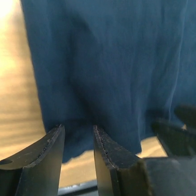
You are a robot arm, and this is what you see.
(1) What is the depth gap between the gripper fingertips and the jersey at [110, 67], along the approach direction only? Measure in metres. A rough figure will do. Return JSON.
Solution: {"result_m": 0.05}
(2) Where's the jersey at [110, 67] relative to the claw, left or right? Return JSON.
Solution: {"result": "right"}
